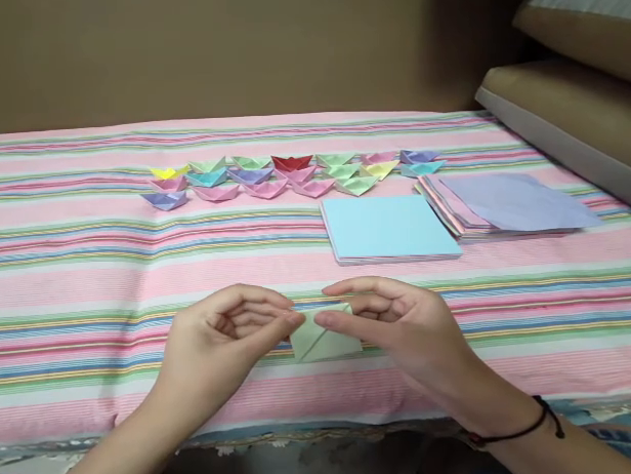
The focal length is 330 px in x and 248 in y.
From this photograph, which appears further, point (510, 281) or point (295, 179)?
point (295, 179)

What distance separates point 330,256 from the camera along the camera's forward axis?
0.400 m

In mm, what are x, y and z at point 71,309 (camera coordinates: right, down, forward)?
(-256, 101, 308)

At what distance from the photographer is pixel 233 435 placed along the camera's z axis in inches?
17.21

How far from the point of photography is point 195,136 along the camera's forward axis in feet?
1.958

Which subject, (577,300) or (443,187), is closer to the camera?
(577,300)

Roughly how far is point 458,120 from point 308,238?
1.684 feet

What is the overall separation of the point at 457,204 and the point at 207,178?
353 millimetres

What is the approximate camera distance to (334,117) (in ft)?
2.169

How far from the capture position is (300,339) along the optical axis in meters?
0.234

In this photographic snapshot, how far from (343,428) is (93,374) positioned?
34.6 cm

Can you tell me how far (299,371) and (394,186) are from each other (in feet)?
1.225

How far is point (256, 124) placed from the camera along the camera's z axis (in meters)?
0.657

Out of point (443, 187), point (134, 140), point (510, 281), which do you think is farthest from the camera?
point (134, 140)

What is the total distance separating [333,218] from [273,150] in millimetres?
201

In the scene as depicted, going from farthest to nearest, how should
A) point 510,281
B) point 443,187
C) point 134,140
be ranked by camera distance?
point 134,140
point 443,187
point 510,281

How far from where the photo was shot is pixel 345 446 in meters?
0.607

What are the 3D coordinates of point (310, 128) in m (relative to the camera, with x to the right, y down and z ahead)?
(-0.013, -0.272, 0.626)

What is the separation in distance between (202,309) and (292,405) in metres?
0.165

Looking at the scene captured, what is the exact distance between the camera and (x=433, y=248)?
1.702ft

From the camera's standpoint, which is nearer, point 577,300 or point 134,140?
point 577,300

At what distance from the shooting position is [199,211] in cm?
44.4

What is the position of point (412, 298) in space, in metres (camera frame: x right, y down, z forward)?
(0.065, 0.057, 0.242)
